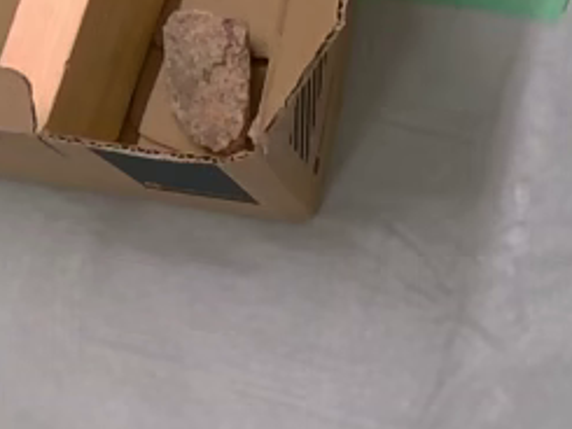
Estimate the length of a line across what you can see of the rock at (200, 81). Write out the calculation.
Real span ~ 3.8 cm
Edges: (169, 81), (250, 81)
Apparent span = 250 - 169 = 81 px
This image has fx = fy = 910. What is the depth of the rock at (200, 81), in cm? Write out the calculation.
Distance from the camera = focal length * real span / apparent span = 910 * 3.8 / 81 = 42.7 cm
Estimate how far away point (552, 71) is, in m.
0.394
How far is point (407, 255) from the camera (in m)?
0.393
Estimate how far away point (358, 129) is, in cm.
41.2
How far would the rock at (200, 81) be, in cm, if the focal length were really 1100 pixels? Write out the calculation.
Distance from the camera = focal length * real span / apparent span = 1100 * 3.8 / 81 = 51.6 cm
